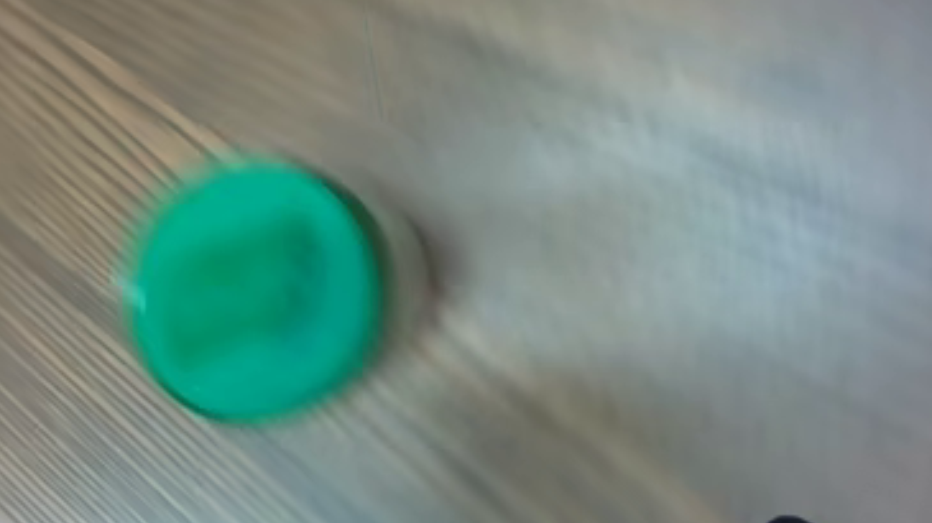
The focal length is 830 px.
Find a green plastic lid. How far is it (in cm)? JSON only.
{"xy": [256, 281], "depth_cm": 19.9}
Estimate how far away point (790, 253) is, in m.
0.245
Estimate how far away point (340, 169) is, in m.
0.283
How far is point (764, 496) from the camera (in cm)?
24.4
